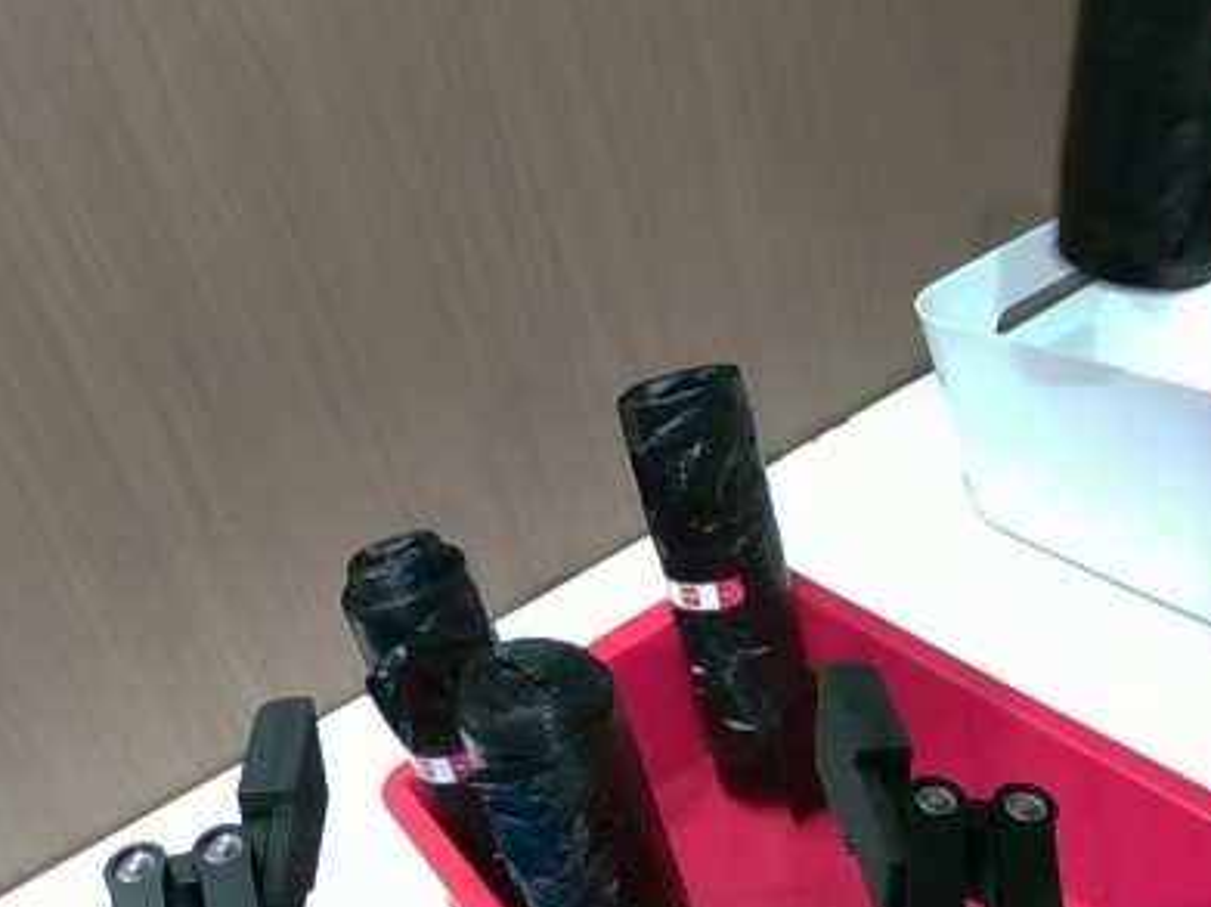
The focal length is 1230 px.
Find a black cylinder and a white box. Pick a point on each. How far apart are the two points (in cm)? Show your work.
Black cylinder: at (559, 769), depth ≈ 29.2 cm
White box: at (1190, 444), depth ≈ 44.1 cm
Difference across the image ≈ 24.3 cm
Depth difference = 44.1 − 29.2 = 14.9 cm
Distance = √(difference across the image² + depth difference²) = √(24.3² + 14.9²) = 28.5 cm
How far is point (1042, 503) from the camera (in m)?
0.540
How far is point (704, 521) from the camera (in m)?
0.427
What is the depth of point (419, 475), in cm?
60.4
